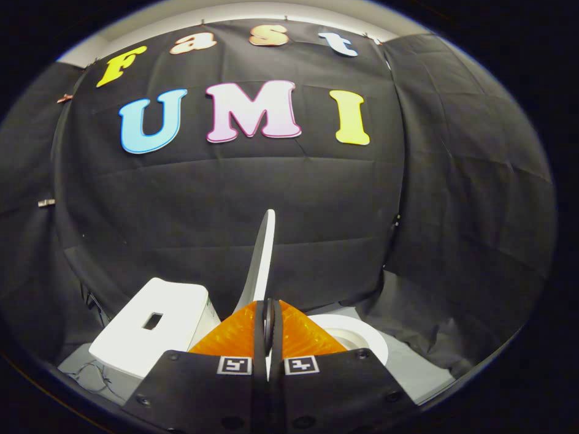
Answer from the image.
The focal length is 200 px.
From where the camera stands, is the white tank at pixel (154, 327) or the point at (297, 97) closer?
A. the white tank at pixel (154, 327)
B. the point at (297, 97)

A

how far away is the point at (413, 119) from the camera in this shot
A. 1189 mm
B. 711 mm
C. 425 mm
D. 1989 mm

B

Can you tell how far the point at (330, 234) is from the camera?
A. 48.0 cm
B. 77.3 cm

B

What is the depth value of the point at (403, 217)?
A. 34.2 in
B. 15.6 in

A

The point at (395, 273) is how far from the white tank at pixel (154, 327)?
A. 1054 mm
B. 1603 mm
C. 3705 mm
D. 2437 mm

A

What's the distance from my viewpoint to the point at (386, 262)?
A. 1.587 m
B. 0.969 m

B

